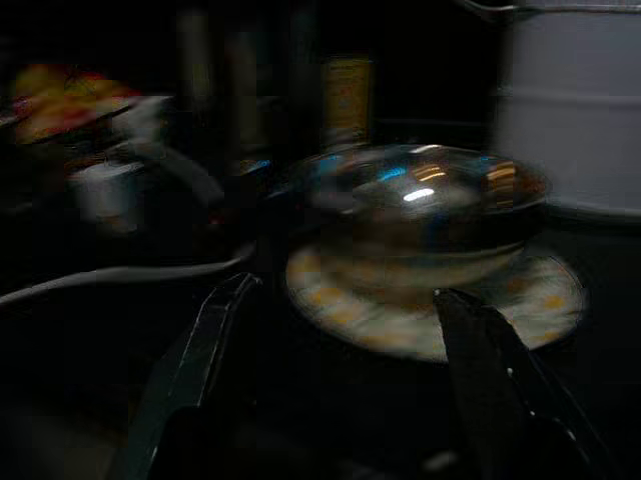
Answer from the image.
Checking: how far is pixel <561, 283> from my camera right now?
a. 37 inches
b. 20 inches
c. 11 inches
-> c
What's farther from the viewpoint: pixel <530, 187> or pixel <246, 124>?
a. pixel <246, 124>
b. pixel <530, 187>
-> a
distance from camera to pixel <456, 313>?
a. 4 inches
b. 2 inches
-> a
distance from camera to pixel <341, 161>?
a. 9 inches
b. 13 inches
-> b
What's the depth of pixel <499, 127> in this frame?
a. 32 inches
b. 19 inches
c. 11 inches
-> b
